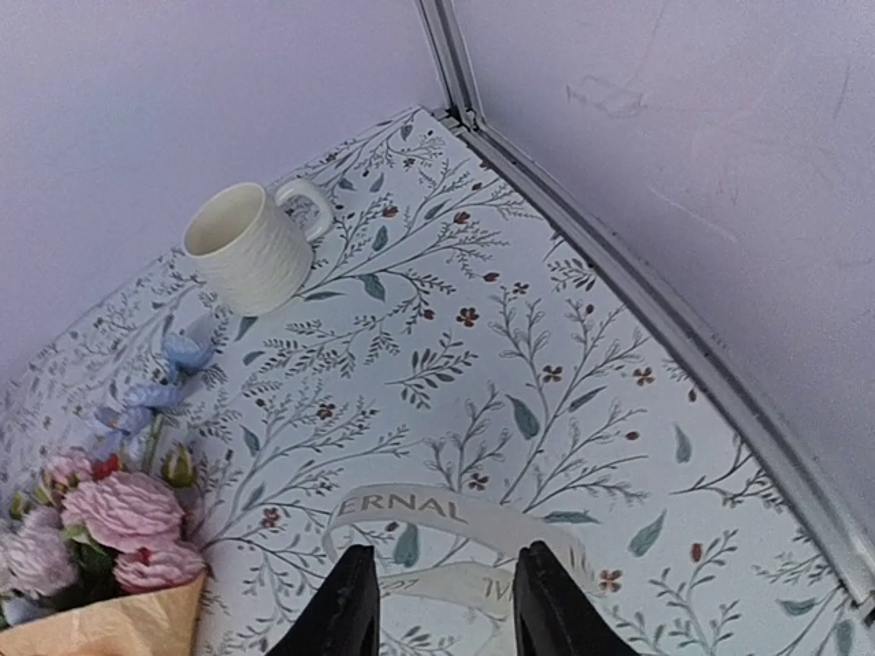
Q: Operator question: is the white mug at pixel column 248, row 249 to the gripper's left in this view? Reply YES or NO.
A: YES
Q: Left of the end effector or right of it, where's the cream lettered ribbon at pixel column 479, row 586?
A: Should be right.
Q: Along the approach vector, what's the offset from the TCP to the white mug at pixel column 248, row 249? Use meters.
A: Approximately 0.282 meters.
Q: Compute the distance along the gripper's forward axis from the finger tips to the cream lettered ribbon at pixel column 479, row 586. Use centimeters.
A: Looks like 9.3 centimeters.
